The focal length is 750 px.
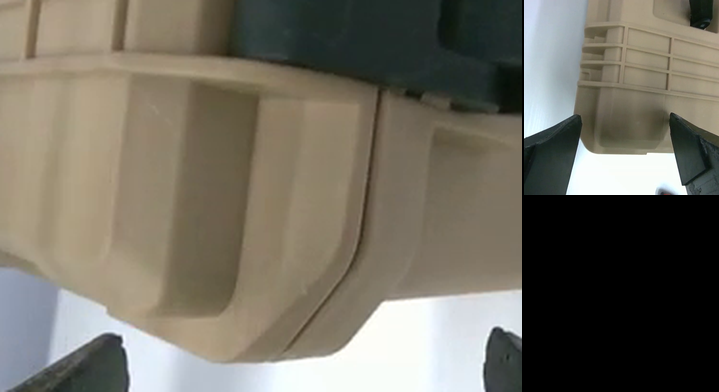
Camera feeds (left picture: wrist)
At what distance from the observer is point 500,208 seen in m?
0.248

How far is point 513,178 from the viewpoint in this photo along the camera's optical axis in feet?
0.825

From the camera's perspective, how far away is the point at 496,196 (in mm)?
244

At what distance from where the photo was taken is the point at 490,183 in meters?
0.241

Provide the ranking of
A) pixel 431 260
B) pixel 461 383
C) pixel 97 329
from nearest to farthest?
pixel 431 260
pixel 461 383
pixel 97 329

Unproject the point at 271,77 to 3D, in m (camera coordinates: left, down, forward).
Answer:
(-0.002, -0.024, 0.159)

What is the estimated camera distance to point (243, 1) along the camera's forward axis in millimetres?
162

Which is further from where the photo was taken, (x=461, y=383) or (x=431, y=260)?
(x=461, y=383)

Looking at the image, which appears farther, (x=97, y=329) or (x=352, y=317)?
(x=97, y=329)

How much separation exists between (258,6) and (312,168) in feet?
0.120

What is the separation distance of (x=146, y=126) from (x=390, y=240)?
0.061 m

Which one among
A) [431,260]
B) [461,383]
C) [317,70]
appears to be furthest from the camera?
[461,383]

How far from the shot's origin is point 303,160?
17.1 cm

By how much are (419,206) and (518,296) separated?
167 millimetres

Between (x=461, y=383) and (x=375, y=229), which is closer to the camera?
(x=375, y=229)

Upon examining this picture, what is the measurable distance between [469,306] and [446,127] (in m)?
0.179

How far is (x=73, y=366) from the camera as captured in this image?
0.122 metres

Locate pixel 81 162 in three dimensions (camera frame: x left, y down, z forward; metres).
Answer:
(0.043, -0.008, 0.187)

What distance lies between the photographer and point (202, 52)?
168 millimetres

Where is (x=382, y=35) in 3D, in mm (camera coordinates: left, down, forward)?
(-26, -34, 162)

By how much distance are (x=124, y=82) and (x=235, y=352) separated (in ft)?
0.221

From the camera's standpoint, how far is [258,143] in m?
0.178

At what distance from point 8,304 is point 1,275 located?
0.030m
